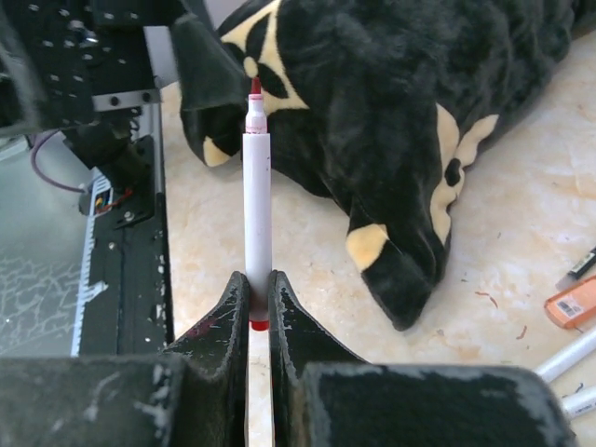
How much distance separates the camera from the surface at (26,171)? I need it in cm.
About 76.2 cm
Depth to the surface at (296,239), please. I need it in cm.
About 47.8 cm
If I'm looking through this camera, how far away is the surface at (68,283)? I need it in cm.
About 53.8 cm
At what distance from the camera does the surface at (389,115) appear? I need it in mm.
About 347 mm
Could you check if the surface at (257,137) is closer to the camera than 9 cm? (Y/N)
N
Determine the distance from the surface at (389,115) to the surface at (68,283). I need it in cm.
About 47.4 cm
